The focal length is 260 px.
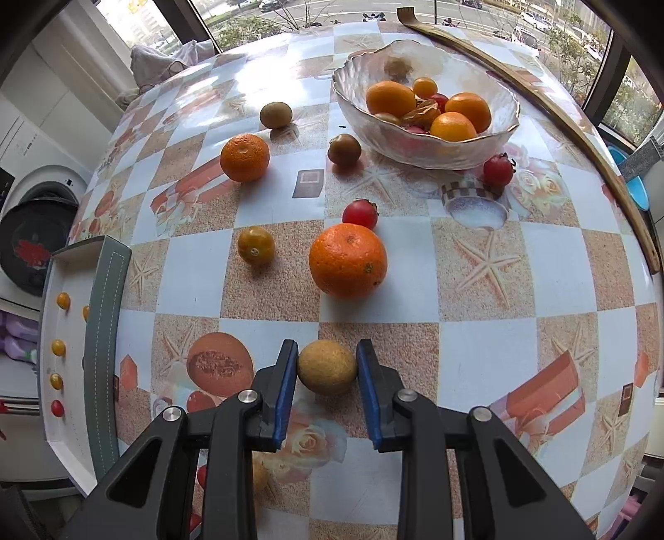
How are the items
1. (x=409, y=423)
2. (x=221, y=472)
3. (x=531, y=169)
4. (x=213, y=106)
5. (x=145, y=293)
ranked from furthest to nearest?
(x=213, y=106)
(x=145, y=293)
(x=531, y=169)
(x=409, y=423)
(x=221, y=472)

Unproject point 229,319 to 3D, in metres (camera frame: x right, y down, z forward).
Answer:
(-0.060, 0.022, 0.151)

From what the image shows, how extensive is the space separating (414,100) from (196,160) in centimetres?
19.8

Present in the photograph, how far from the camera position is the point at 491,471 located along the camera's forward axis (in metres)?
0.041

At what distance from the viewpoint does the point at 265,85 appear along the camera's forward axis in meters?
0.219

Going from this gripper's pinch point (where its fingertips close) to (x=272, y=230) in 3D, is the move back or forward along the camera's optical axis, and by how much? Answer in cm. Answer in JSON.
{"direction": "forward", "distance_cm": 3.2}

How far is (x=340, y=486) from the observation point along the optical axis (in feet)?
0.363

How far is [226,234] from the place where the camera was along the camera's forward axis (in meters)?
0.169

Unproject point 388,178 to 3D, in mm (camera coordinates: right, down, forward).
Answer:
(41, -69, 154)

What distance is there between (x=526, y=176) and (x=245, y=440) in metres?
0.225

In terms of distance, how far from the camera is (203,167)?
19.7 cm

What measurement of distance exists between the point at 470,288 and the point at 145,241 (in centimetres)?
25.9

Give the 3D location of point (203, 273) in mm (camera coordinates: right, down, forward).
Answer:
(-86, -7, 164)

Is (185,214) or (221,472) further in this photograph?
(185,214)

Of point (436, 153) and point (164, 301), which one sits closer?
point (436, 153)

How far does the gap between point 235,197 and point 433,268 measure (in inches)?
5.78

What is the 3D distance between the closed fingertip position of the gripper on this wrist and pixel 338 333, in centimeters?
1.3

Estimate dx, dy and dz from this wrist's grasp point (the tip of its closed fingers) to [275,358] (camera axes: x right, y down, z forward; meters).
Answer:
(-0.030, 0.006, 0.009)

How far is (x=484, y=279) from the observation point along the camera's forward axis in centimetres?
12.5

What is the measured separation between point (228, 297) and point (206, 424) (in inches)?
3.90

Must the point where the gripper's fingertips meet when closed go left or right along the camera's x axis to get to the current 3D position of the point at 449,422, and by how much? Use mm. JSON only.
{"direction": "right", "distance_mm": 39}

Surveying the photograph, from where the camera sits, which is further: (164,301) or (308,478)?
(164,301)

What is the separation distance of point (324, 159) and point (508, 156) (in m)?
0.145

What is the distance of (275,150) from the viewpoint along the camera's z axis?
0.182 metres

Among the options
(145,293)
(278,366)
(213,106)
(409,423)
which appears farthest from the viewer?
(213,106)

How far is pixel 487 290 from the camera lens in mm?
123

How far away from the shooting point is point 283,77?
0.217 metres
